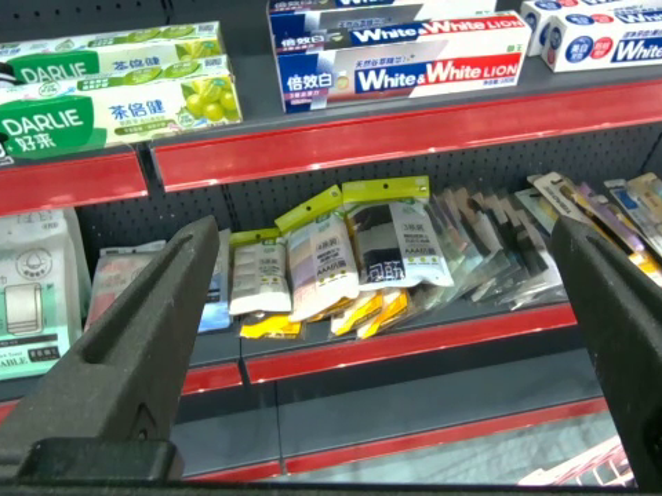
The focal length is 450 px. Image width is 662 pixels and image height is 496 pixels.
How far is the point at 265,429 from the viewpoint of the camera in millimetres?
991

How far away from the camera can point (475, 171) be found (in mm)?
852

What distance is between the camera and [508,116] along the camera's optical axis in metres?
0.414

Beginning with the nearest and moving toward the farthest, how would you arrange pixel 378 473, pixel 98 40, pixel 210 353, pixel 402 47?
pixel 402 47
pixel 98 40
pixel 210 353
pixel 378 473

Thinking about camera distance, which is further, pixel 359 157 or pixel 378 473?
pixel 378 473

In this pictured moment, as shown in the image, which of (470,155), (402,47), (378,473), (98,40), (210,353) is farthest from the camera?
(378,473)

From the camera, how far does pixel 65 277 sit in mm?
712

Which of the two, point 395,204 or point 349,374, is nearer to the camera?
point 395,204

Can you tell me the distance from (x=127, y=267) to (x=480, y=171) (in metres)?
0.658

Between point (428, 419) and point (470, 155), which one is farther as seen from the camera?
point (428, 419)

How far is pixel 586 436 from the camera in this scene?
3.233 ft

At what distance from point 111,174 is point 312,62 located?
19.9 centimetres

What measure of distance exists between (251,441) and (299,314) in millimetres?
431

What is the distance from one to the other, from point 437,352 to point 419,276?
0.463 meters

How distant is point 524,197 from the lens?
2.795 ft

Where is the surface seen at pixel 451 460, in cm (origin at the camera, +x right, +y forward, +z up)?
(26.1, 97.6, -46.2)

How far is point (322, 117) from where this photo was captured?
400 millimetres

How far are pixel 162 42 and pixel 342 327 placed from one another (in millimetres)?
455

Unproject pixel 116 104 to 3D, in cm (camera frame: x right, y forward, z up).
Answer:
(-17.3, 37.2, 11.6)

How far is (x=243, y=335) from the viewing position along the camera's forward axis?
0.731m

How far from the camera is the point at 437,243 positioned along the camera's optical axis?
0.726 metres

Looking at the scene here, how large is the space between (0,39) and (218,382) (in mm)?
541

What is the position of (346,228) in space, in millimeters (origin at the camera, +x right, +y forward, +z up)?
(26, 758, 33)
